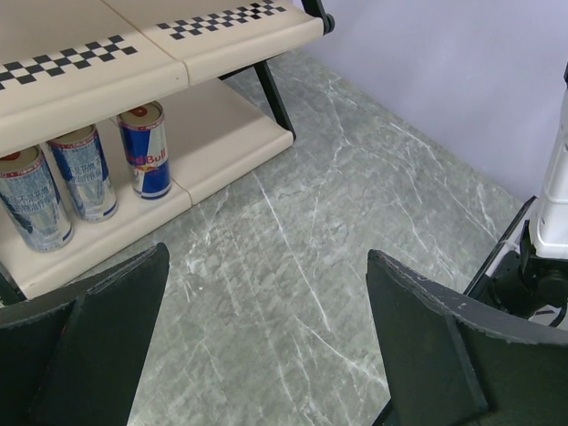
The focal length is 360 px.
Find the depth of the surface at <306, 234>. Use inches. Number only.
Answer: 21.5
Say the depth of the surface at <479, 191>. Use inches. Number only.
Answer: 27.5
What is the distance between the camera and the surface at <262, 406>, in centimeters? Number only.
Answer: 39.0
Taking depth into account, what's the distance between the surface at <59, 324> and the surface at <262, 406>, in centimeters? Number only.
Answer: 36.6
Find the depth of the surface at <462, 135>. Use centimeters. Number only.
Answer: 75.5
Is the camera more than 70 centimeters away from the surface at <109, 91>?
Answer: nope
